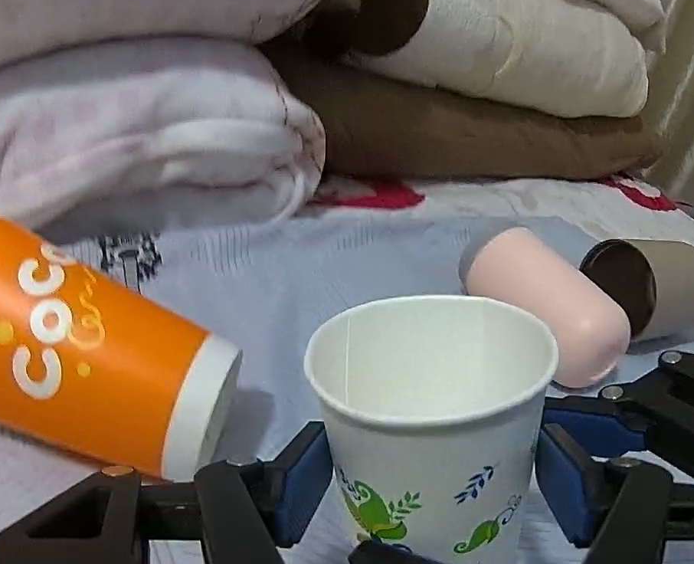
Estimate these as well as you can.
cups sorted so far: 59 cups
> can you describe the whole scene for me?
a black gripper with blue pads is around a white paper cup with a green and blue leafy print, above a pale bluish cloth. an orange cup lies on its side to the left, and a rounded pink object and a greyish-brown cup-like thing with a dark opening lie to the right. folded blankets and a brown cushion-like item are stacked at the back.
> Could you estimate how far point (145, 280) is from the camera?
12.7 inches.
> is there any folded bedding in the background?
yes, there are folded blankets stacked at the back.
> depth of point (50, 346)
7.2 inches.
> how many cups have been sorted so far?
59 cups have been sorted so far.
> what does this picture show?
it shows a gripper at a white patterned paper cup on a cloth-covered surface, with a few other cup-like items lying around and folded bedding behind.
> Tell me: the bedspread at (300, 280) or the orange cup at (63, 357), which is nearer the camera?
The orange cup.
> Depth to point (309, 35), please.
21.8 inches.
